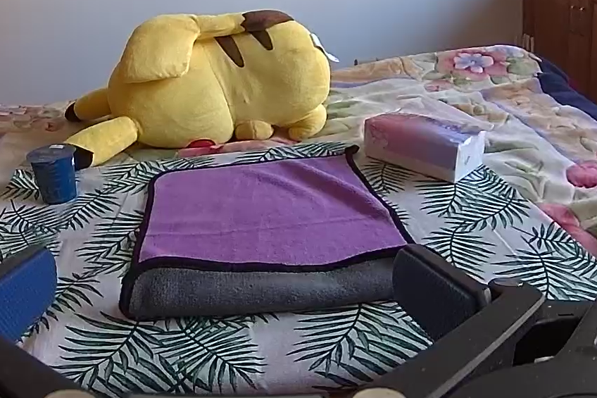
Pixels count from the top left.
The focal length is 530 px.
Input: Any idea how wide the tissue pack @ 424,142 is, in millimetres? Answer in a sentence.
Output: In reality, the tissue pack @ 424,142 is 77 millimetres wide.
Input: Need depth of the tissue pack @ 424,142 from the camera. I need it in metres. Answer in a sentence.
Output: The tissue pack @ 424,142 is at a depth of 0.659 metres.
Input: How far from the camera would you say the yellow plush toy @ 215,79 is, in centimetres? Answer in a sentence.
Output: The yellow plush toy @ 215,79 appears at a camera distance of 88.2 centimetres.
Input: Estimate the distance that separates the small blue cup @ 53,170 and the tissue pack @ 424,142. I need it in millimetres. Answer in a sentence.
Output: A string stretched from the small blue cup @ 53,170 to the tissue pack @ 424,142 would measure 488 millimetres.
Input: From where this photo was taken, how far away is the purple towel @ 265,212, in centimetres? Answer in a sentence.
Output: The purple towel @ 265,212 lies at roughly 60.7 centimetres from the camera.
